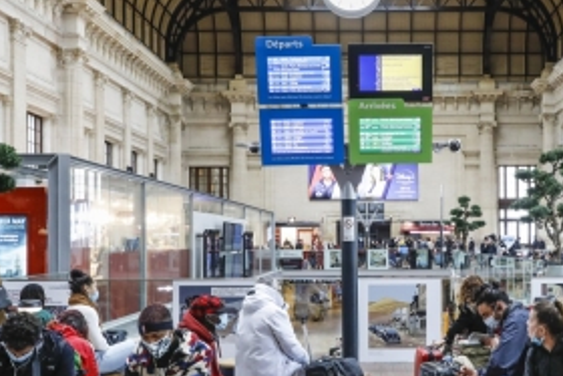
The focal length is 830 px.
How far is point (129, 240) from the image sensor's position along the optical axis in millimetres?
12469

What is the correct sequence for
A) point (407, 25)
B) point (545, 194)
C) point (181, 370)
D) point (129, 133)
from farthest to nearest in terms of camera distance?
1. point (407, 25)
2. point (129, 133)
3. point (545, 194)
4. point (181, 370)

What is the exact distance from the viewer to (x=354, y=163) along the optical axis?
30.4ft

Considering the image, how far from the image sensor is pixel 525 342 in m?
5.65

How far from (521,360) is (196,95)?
4030 centimetres

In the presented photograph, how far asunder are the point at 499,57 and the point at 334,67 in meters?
36.8

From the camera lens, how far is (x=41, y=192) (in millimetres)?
14406

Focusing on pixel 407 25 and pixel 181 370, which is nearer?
pixel 181 370

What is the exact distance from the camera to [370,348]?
1083 centimetres

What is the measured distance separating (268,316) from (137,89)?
32160 millimetres

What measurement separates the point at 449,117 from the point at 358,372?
37.6 metres

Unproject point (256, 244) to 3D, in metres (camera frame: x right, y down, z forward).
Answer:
(-0.68, 1.60, 23.65)

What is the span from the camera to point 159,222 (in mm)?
13527

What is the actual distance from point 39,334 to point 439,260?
2161 cm

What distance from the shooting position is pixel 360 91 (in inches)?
370

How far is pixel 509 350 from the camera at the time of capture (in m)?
5.69

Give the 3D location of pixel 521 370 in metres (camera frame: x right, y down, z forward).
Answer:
(1.69, 1.29, 5.64)

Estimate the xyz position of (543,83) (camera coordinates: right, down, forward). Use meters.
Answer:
(13.45, -5.40, 41.43)

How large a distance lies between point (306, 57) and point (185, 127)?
3655cm

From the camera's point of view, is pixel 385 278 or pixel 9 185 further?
pixel 9 185

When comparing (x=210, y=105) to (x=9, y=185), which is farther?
(x=210, y=105)

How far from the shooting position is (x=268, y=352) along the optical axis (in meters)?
6.38

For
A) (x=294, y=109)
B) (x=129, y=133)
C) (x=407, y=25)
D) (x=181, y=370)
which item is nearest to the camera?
(x=181, y=370)
